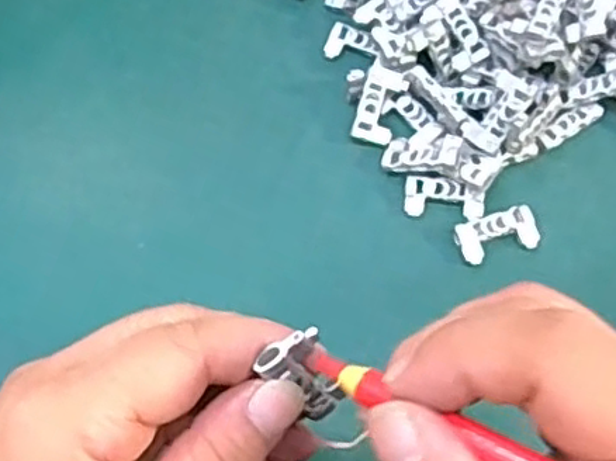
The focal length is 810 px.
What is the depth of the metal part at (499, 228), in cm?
30.8
